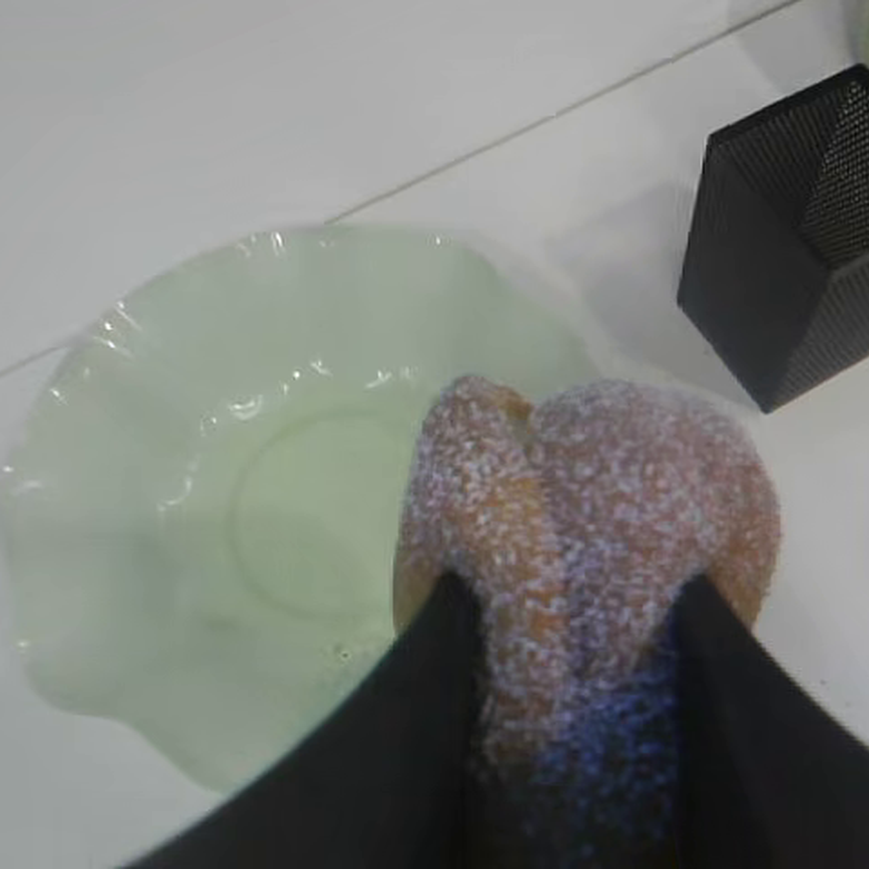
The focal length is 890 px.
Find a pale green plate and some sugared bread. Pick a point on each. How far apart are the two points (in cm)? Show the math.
Pale green plate: pixel (142, 545), depth ≈ 34.5 cm
Sugared bread: pixel (583, 509), depth ≈ 11.0 cm
Difference across the image ≈ 16.8 cm
Depth difference = 34.5 − 11.0 = 23.5 cm
Distance = √(difference across the image² + depth difference²) = √(16.8² + 23.5²) = 28.9 cm
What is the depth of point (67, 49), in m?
0.492
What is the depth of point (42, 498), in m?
0.320
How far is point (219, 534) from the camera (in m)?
0.361
